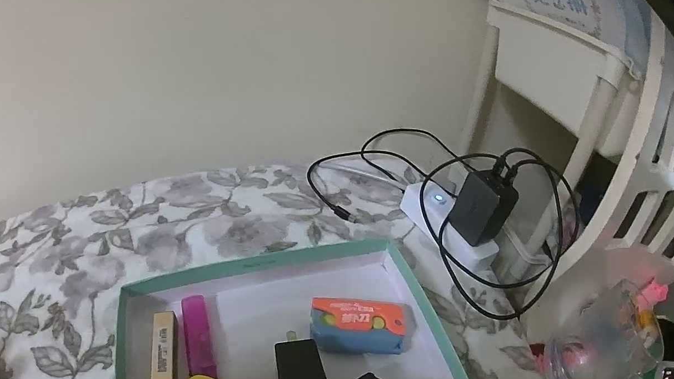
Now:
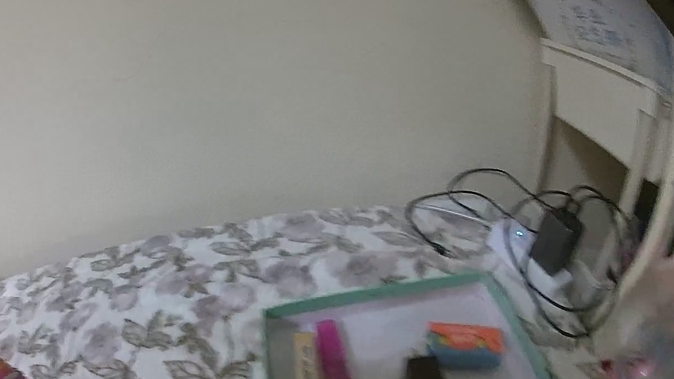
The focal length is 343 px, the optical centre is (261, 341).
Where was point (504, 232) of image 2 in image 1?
[420, 196]
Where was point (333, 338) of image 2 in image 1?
[200, 318]
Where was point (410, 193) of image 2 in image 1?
[318, 153]
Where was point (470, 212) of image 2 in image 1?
[383, 173]
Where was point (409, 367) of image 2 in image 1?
[278, 354]
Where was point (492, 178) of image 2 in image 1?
[414, 138]
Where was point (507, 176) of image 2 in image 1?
[431, 138]
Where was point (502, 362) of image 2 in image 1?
[403, 345]
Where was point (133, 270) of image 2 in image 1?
[14, 246]
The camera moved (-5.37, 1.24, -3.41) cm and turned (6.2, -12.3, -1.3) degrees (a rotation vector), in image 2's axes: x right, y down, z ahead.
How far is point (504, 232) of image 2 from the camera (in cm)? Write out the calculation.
Same point in image 1: (420, 196)
Lens distortion: too large to triangulate
Depth ~ 30.9 cm
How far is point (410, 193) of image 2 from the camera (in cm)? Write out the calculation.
Same point in image 1: (318, 153)
Lens distortion: too large to triangulate
Depth ~ 44.2 cm
